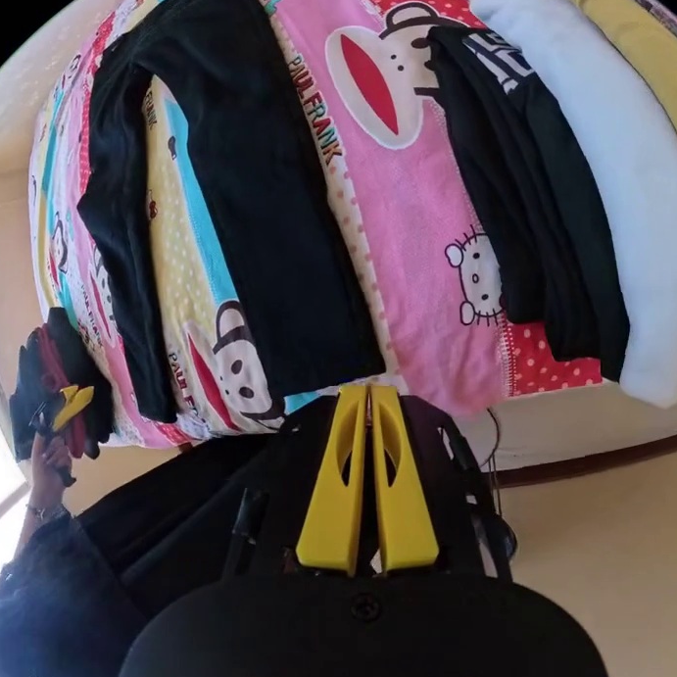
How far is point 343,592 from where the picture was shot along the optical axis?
0.124 feet

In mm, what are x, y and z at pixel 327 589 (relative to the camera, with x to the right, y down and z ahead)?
(-3, 48, 39)

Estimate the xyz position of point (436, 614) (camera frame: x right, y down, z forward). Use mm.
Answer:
(17, 50, 31)

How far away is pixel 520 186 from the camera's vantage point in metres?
0.187

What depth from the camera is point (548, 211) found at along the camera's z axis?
6.87 inches

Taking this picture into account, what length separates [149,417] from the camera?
456 mm

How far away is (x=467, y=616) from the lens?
0.029 m

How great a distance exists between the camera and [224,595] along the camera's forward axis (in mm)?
37

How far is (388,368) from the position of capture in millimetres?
300

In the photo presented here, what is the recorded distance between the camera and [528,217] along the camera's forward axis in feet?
0.638

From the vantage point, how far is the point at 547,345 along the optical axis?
0.763 ft

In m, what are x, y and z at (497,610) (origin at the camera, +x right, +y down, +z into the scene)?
(0.030, 0.051, 0.029)
